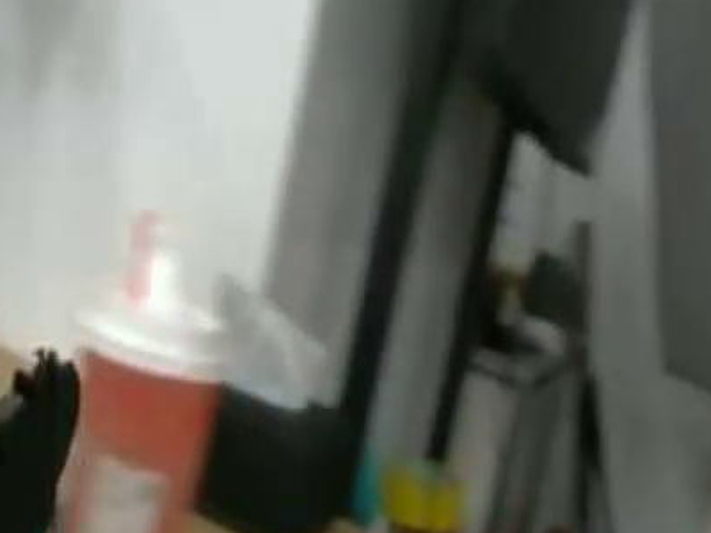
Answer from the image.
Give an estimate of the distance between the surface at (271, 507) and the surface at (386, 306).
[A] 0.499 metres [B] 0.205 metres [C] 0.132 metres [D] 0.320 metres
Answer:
D
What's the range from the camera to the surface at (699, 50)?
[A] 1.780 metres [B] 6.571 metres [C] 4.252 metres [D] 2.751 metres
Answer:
A
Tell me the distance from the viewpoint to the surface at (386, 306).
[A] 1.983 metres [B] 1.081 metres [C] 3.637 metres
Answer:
B
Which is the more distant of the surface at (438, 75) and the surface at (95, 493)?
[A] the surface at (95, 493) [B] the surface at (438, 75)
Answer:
B
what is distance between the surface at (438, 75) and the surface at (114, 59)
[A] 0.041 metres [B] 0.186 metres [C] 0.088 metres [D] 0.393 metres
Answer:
D
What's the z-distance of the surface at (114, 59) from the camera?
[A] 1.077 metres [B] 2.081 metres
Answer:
A
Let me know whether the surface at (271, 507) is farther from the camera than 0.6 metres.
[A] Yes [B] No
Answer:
A
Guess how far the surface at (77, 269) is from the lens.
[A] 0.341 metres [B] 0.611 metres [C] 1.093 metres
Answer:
C
